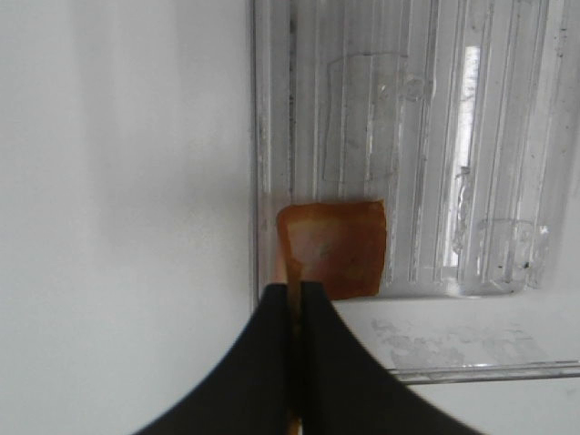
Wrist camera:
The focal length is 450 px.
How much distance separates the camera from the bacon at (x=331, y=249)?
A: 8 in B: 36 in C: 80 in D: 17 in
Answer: A: 8 in
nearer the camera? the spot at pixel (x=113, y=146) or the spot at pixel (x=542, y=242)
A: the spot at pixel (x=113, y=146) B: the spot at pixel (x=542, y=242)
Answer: A: the spot at pixel (x=113, y=146)
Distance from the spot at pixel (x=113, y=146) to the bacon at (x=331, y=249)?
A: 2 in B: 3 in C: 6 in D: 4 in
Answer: D: 4 in
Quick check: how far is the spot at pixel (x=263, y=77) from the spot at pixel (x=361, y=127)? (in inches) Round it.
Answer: 2 in
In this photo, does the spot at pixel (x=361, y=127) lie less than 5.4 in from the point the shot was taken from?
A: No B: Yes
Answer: A: No
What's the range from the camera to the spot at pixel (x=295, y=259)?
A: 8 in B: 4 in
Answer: A: 8 in
